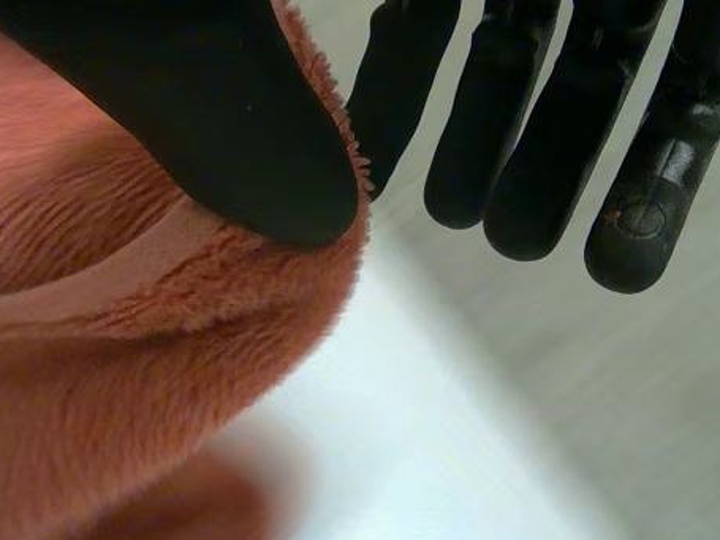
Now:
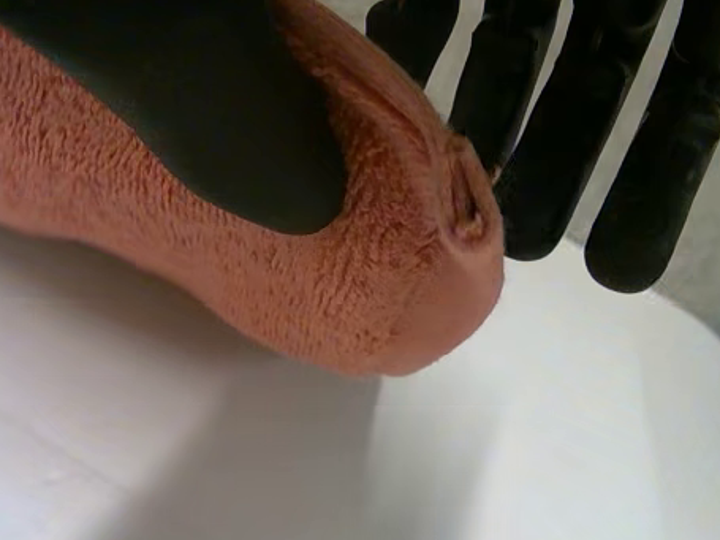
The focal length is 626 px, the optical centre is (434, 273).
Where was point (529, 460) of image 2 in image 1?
out of view
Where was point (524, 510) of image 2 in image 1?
out of view
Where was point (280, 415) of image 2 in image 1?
out of view
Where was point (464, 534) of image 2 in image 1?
out of view
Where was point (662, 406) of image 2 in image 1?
out of view
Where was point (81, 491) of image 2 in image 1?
out of view
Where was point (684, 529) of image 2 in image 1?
out of view
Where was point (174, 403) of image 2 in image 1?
out of view
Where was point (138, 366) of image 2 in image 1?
out of view
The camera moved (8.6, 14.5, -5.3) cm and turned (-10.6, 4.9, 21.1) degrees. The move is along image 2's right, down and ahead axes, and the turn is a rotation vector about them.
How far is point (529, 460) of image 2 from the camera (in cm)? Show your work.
Match in image 1: out of view, so can't triangulate
Depth ≈ 29.4 cm
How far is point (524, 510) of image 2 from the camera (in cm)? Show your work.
Match in image 1: out of view, so can't triangulate
Depth ≈ 26.4 cm
